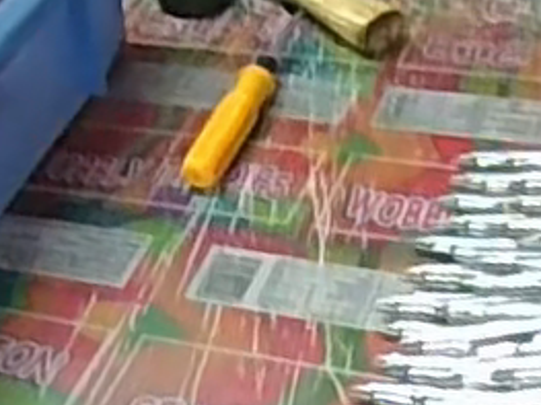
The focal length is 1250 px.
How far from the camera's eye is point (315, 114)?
0.525 metres

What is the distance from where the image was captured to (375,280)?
1.438 feet

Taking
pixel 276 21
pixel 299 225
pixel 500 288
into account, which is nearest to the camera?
pixel 500 288

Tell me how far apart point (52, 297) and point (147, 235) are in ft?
0.145

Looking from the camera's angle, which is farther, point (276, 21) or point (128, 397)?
point (276, 21)

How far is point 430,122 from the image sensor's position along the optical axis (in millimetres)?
513

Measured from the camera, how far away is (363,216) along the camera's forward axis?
1.537ft

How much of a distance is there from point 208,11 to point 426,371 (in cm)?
27.0

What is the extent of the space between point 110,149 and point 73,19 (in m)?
0.054

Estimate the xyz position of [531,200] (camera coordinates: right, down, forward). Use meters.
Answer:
(0.093, -0.001, 0.439)

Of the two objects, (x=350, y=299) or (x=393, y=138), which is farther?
(x=393, y=138)

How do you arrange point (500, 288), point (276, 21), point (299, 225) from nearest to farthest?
point (500, 288)
point (299, 225)
point (276, 21)

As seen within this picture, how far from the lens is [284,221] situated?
0.471 metres

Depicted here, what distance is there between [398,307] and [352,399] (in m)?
0.042

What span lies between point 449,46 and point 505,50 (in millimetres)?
24

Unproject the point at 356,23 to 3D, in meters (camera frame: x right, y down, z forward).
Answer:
(0.038, -0.078, 0.553)

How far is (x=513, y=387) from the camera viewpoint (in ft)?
1.198

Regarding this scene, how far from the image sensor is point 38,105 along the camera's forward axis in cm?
49.4

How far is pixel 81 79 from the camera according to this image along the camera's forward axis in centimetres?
52.1

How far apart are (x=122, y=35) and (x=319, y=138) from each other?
0.120 m

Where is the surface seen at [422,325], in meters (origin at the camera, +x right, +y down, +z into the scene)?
(0.050, 0.041, 0.407)

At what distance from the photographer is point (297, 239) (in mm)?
462
